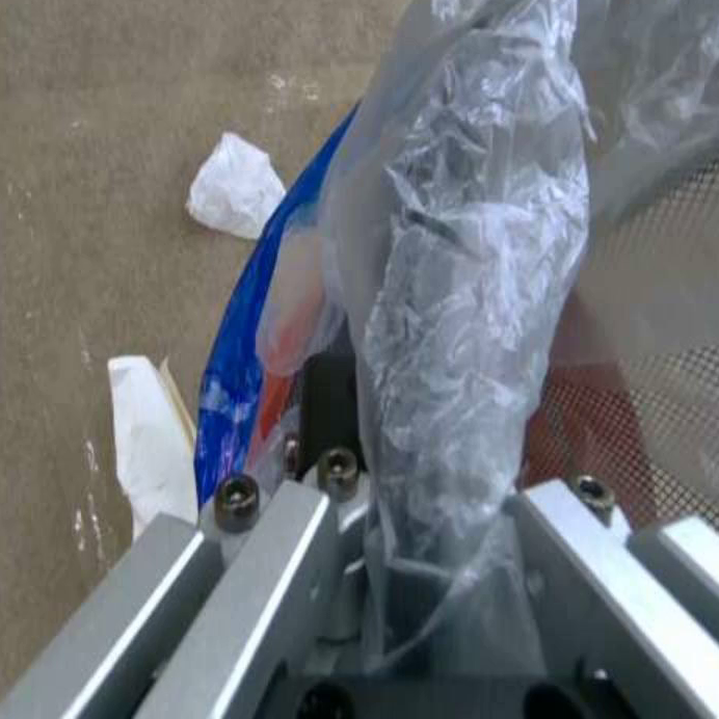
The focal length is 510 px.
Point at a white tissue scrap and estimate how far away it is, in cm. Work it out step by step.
Location: (238, 190)
Opposite edges: (214, 227), (261, 150)
Apparent span = sqrt((261 - 214)^2 + (227 - 150)^2) = 90 px
Real span ≈ 8.9 cm
Distance = focal length * real span / apparent span = 510 * 8.9 / 90 = 50.4 cm
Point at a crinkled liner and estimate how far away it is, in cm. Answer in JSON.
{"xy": [678, 42], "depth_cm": 12.7}
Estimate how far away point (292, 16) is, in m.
0.660
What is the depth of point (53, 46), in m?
0.512
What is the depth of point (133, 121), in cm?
52.3
